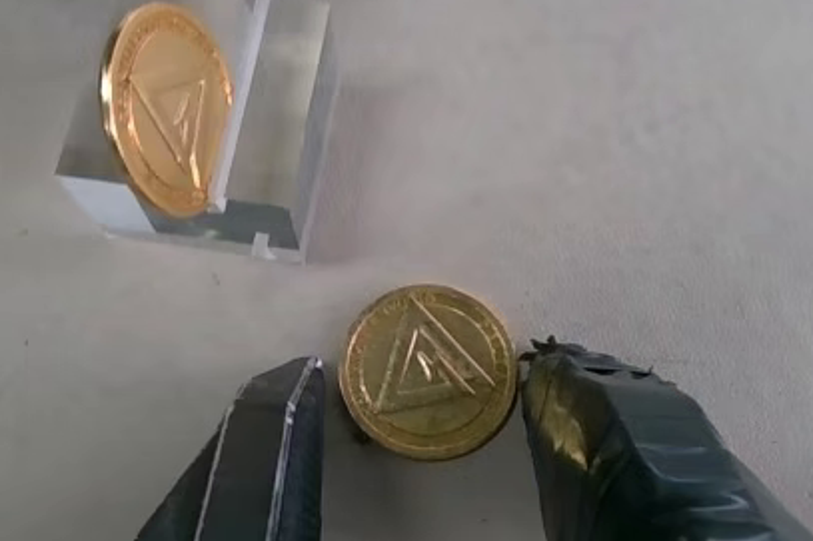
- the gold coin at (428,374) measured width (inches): 0.9
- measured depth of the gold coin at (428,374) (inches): 3.8
